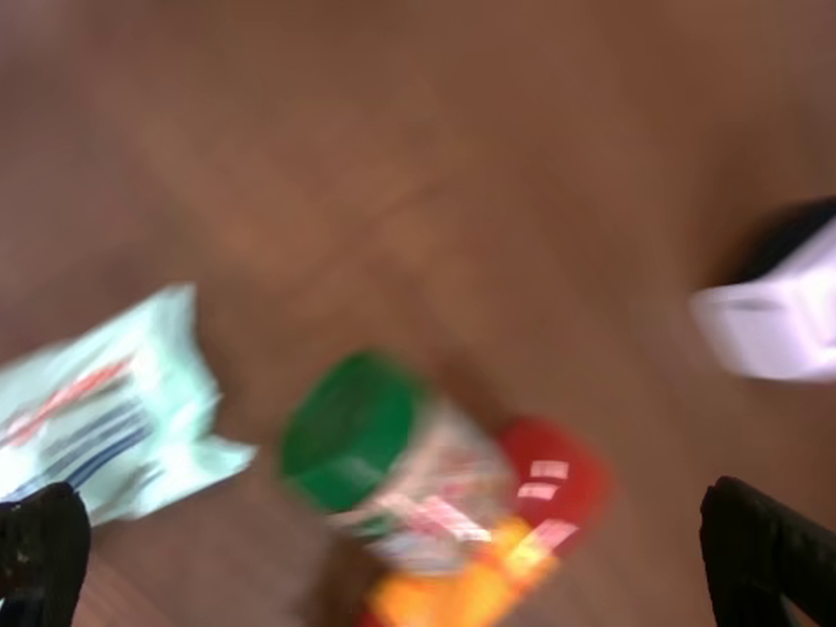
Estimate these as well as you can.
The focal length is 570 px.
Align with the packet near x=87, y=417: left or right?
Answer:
Left.
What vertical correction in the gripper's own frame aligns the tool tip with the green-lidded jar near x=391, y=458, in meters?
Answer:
Down: 0.063 m.
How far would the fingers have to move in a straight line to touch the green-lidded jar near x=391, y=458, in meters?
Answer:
0.109 m.
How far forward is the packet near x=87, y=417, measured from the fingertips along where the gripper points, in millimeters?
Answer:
92 mm.
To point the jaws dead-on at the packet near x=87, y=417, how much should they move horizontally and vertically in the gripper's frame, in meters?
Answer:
Left: 0.114 m, down: 0.048 m.
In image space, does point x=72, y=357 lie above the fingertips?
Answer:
Yes.
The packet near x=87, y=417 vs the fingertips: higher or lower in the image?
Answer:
Higher.
